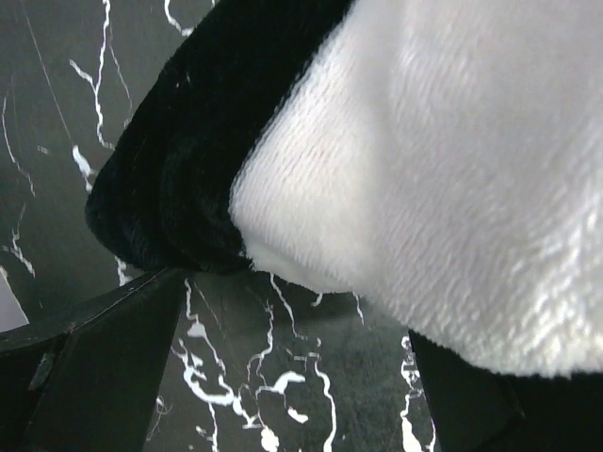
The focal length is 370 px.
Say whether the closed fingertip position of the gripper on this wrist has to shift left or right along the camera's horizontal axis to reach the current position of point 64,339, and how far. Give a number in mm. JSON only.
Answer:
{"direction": "left", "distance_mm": 46}

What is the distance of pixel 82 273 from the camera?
15.7 centimetres

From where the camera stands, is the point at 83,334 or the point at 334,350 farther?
the point at 334,350

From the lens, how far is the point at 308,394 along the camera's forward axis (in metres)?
0.181

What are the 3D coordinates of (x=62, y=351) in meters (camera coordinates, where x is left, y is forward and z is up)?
(0.047, 0.073, -0.025)

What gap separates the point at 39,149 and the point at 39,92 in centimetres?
2.2

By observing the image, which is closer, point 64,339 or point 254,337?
point 64,339

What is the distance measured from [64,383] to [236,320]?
0.321ft

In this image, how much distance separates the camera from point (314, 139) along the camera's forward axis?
3.01 inches

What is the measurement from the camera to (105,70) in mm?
142

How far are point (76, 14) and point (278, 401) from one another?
186 mm

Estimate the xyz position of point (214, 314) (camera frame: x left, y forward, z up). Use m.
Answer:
(0.036, 0.168, -0.039)

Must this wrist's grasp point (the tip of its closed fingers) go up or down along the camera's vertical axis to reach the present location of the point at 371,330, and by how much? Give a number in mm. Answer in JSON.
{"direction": "down", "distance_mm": 31}

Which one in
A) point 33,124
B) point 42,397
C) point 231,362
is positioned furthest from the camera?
point 231,362

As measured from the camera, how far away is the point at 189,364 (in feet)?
0.562

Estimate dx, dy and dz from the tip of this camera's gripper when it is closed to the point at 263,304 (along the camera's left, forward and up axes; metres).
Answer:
(0.013, 0.020, -0.016)

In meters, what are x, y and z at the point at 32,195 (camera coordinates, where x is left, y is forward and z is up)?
(0.107, 0.149, 0.014)

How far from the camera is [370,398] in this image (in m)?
0.186

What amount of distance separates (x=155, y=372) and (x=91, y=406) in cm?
3.8

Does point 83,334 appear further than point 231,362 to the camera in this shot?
No

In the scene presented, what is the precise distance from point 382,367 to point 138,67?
0.568 feet

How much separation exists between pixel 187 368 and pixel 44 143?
0.114 metres

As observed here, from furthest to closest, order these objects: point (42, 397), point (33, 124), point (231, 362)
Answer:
point (231, 362)
point (33, 124)
point (42, 397)

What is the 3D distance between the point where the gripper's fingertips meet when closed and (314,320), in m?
0.036

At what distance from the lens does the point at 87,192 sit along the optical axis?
15.0 cm

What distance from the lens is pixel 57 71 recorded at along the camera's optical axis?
141 millimetres

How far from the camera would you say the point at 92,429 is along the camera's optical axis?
85 mm
